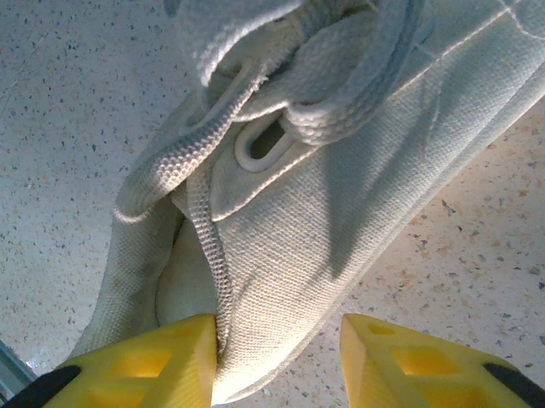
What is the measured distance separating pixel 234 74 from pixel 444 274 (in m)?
0.113

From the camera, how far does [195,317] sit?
87 mm

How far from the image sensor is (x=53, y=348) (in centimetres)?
24.4

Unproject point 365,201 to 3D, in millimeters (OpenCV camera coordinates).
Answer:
(24, -1, 87)

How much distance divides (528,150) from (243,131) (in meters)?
0.104

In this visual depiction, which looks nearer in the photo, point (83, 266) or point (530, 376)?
point (530, 376)

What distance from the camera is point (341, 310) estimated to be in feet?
0.498

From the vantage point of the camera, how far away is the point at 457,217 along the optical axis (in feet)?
0.421

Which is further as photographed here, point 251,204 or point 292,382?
point 292,382

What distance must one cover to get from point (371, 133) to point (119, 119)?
158 millimetres

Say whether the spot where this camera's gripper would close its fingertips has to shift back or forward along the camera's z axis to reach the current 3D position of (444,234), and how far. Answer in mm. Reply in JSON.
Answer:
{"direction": "forward", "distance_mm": 38}

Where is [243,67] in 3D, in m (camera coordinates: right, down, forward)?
(-0.006, -0.030, 0.072)

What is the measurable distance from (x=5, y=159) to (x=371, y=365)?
280mm

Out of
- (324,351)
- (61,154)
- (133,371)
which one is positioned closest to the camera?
(133,371)

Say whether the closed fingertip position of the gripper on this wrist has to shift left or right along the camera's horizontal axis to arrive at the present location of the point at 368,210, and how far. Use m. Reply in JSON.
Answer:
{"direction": "right", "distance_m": 0.023}

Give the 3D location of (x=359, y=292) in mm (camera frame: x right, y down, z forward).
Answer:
(38, 38, 147)

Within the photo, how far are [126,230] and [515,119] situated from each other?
125 millimetres

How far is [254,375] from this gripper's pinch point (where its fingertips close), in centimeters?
1.5

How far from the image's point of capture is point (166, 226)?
0.094 m

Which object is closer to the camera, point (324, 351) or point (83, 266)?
point (324, 351)

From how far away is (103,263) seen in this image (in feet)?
0.690

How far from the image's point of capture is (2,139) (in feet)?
0.773

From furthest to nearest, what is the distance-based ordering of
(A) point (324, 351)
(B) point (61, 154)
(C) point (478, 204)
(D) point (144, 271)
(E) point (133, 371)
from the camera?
1. (B) point (61, 154)
2. (A) point (324, 351)
3. (C) point (478, 204)
4. (D) point (144, 271)
5. (E) point (133, 371)

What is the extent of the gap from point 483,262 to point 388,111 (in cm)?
8.2

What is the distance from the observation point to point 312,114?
74 mm

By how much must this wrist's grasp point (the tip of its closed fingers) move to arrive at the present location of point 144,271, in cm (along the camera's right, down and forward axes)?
(-3.9, -1.6, 0.5)

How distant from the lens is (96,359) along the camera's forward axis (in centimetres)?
6.7
